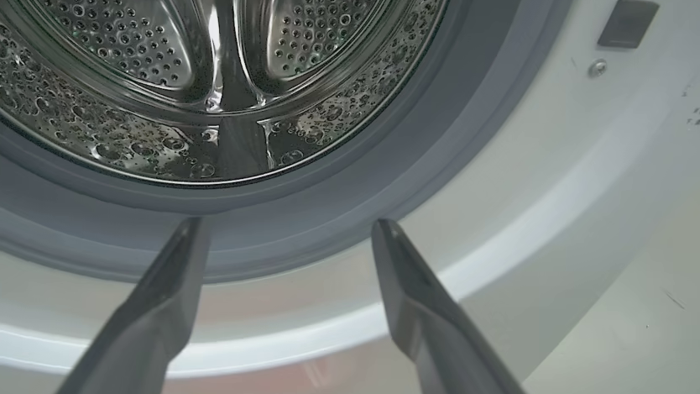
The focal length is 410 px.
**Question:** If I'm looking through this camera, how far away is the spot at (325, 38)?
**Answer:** 20.7 in.

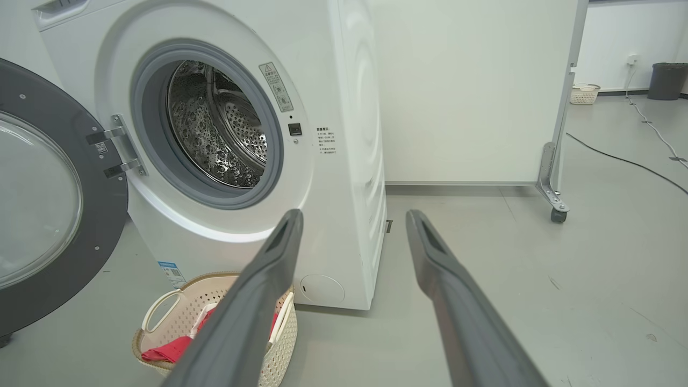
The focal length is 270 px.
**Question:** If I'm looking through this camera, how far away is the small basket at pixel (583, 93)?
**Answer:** 89.4 in.

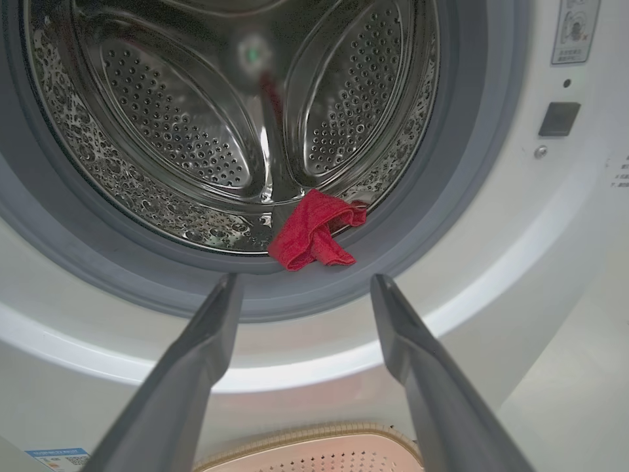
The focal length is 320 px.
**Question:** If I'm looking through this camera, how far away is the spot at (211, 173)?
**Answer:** 22.2 in.

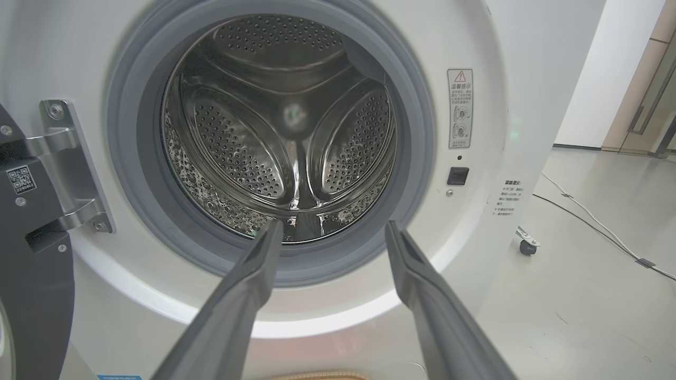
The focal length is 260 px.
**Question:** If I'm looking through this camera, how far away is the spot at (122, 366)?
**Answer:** 14.1 in.

